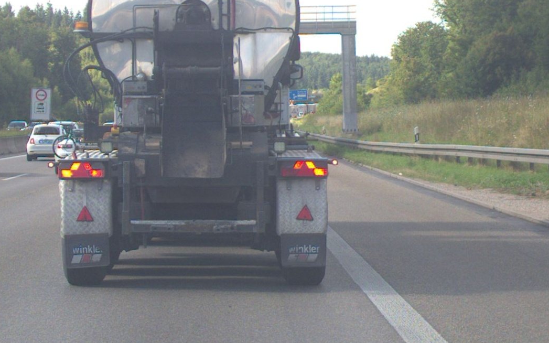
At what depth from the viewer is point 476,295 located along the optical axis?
1593cm

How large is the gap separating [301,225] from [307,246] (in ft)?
0.65

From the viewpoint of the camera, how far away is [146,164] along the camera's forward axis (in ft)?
52.2

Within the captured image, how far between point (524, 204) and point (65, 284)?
55.9ft

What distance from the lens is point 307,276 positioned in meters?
16.3

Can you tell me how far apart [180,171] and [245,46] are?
1.40 m

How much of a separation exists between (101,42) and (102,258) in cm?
193

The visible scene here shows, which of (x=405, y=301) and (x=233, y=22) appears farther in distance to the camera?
(x=233, y=22)

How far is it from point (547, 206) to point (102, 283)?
55.9ft

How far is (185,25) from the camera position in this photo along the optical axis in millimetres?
16606

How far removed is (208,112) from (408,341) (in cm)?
467

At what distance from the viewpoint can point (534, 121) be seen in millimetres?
61424

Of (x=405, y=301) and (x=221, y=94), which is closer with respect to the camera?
(x=405, y=301)

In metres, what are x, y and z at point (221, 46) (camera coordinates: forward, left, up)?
(16.53, 0.49, 1.14)

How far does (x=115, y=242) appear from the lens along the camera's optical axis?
15.9 metres

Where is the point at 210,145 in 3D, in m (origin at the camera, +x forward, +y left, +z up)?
(16.11, 0.57, 0.23)

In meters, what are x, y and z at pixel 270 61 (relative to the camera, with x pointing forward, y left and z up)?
(16.62, 0.04, 1.01)

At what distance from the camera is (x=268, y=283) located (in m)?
17.1

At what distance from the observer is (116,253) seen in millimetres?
15941

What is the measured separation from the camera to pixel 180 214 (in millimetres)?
19097
